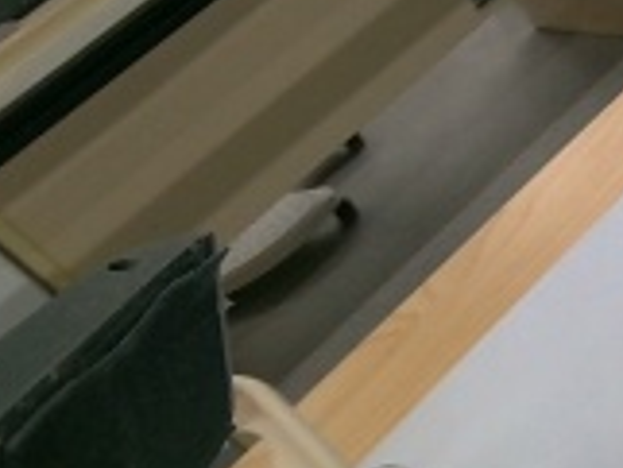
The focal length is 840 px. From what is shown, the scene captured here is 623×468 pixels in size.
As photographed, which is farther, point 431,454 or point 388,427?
point 388,427

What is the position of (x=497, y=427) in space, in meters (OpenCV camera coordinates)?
(0.068, 0.071, 0.302)

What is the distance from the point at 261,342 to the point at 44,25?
0.808 meters

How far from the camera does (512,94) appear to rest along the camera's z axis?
191.7cm

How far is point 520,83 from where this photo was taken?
1932mm

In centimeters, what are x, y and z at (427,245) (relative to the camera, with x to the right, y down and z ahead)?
(23.5, 2.3, 168.5)

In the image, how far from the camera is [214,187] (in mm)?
1408

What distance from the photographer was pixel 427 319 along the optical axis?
0.408 m

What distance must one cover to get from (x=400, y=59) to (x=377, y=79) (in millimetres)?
54

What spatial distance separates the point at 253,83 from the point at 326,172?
35.11 inches

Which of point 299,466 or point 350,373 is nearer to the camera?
point 299,466

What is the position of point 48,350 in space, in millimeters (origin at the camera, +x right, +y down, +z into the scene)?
(-20, 9, 75)

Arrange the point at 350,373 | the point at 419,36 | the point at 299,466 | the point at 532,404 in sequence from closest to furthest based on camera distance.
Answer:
1. the point at 299,466
2. the point at 532,404
3. the point at 350,373
4. the point at 419,36

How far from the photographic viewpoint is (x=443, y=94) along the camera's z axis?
84.81 inches

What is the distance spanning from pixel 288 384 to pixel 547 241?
51.35 inches

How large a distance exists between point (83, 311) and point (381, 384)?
319 mm

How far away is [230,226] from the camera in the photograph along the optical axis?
144.0 centimetres

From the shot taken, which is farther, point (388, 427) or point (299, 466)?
point (388, 427)

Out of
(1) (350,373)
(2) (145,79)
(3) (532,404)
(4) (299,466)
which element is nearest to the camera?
(4) (299,466)

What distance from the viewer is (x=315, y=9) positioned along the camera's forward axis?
4.501ft

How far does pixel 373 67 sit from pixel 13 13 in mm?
562

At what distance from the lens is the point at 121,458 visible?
3.08 inches

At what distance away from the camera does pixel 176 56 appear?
4.324 feet
